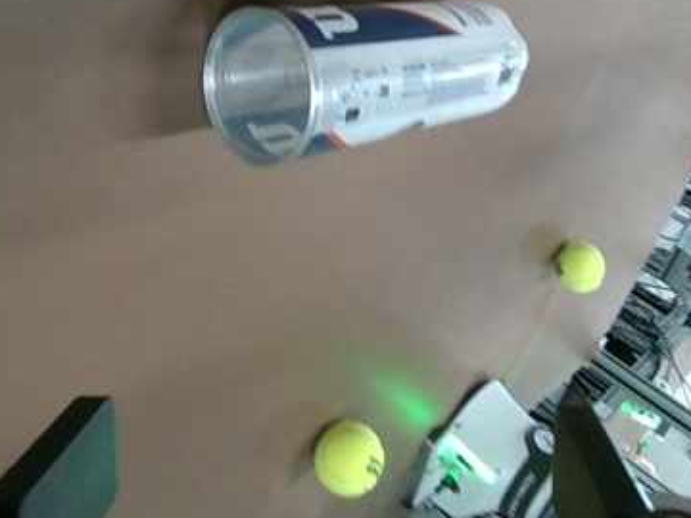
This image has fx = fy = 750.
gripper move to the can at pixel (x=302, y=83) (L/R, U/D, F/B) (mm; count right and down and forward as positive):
[-26, -83, +182]
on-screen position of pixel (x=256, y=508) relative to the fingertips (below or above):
below
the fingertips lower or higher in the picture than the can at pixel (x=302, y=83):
lower
